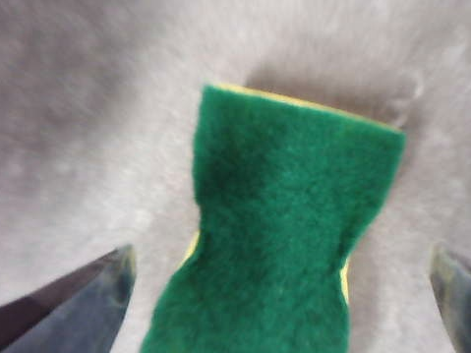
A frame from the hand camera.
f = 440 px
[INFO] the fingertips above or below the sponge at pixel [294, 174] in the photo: below
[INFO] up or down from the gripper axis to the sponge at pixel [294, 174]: up
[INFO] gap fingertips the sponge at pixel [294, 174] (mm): 25
